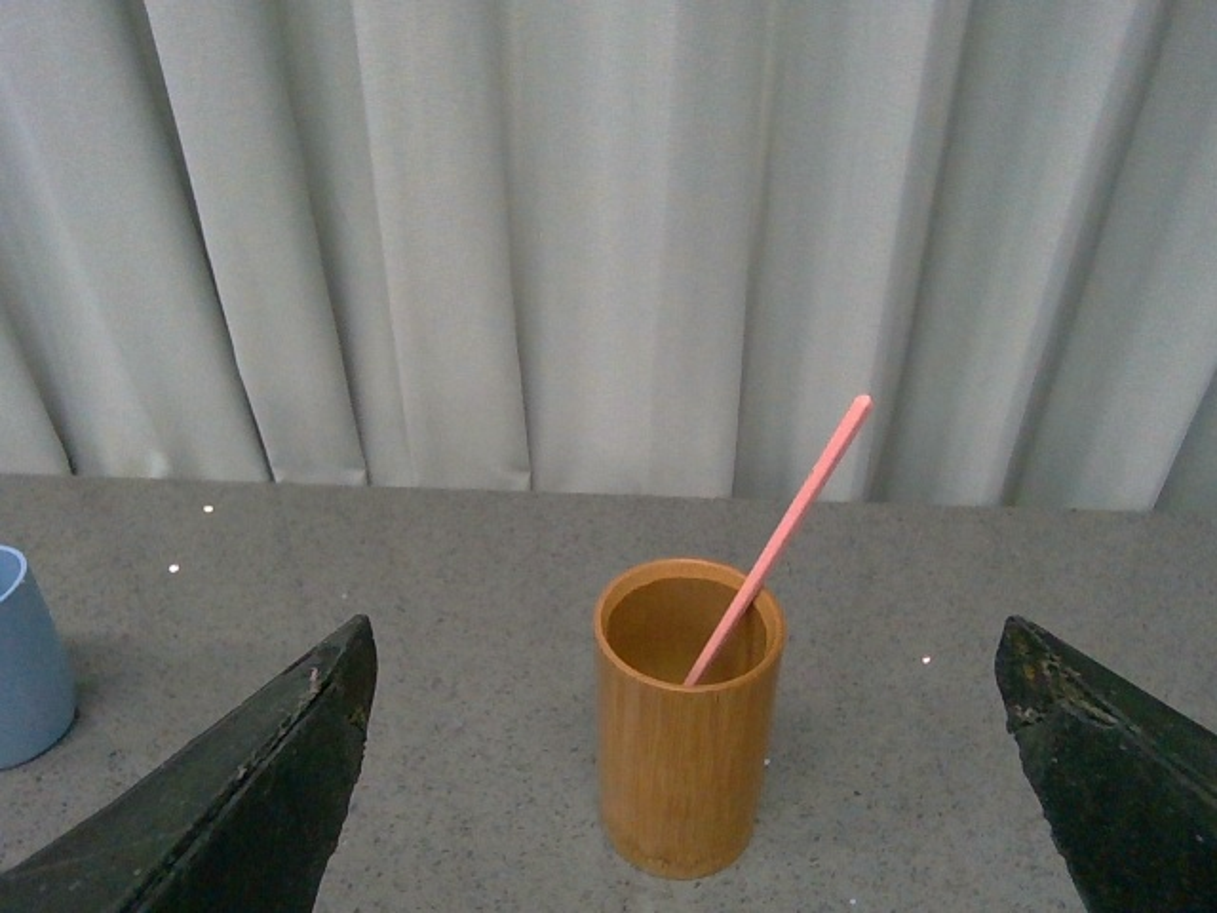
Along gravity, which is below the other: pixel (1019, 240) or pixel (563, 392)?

Pixel (563, 392).

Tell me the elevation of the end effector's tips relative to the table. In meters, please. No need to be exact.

Roughly 0.28 meters.

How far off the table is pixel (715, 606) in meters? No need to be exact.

Roughly 0.11 meters.

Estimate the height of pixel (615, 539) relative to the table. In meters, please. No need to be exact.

Roughly 0.00 meters.

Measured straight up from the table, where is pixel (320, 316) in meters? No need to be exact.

Roughly 0.15 meters.

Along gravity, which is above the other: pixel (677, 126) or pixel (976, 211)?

Pixel (677, 126).

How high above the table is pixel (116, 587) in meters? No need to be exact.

Roughly 0.00 meters.

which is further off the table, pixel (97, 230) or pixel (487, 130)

Pixel (487, 130).

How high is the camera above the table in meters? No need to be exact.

Roughly 0.35 meters.

